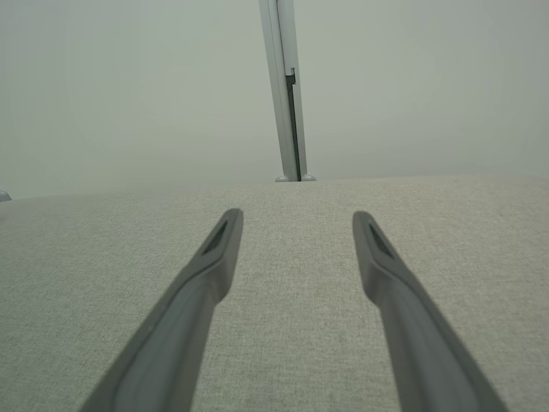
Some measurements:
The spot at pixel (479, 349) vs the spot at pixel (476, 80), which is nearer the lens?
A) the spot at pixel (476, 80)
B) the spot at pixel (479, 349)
B
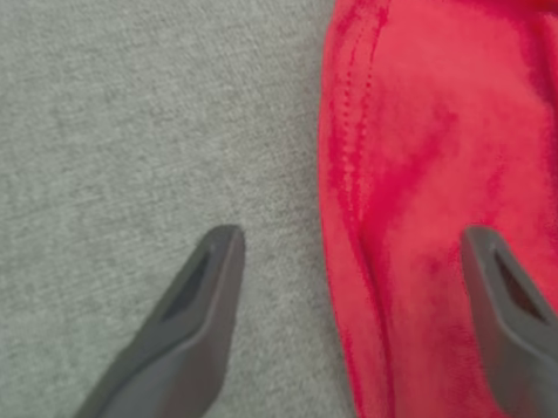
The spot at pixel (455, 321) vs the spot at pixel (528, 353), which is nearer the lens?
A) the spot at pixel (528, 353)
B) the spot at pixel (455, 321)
A
